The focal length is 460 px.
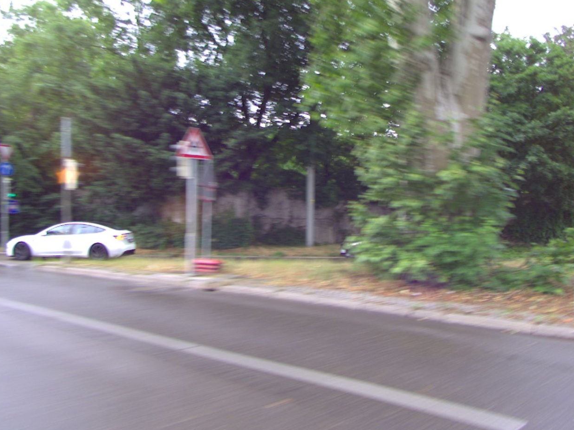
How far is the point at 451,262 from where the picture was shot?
29.1 feet

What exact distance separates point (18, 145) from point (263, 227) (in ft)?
42.9

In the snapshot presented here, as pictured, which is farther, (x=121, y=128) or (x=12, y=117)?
(x=12, y=117)

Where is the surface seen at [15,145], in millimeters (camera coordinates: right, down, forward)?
(-13545, -3342, 22458)

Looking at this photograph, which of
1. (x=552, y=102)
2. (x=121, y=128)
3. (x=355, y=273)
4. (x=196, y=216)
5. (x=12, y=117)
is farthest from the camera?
(x=12, y=117)

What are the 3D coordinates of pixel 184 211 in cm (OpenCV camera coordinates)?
(-462, -14, 2073)

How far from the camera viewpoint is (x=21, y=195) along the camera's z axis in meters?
23.4

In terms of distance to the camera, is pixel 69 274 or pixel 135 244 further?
pixel 135 244

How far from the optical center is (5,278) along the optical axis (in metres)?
11.2

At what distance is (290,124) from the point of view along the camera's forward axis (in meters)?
23.2

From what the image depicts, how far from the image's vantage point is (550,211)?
983 inches

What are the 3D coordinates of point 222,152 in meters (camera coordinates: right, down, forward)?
(-2.79, -2.60, 20.09)

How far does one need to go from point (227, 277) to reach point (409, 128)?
473 centimetres

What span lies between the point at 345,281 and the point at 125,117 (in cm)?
1323

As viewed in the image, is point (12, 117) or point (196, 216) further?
point (12, 117)

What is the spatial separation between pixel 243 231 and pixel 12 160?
1184cm

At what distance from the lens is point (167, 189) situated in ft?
65.7

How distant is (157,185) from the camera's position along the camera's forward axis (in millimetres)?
19274

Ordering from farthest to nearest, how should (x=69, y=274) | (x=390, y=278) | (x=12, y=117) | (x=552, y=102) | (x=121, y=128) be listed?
1. (x=12, y=117)
2. (x=552, y=102)
3. (x=121, y=128)
4. (x=69, y=274)
5. (x=390, y=278)

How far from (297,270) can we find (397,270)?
344 cm

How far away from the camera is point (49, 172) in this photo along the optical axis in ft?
79.5

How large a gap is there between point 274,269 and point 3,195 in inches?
704

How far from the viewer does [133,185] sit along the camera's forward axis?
19502mm
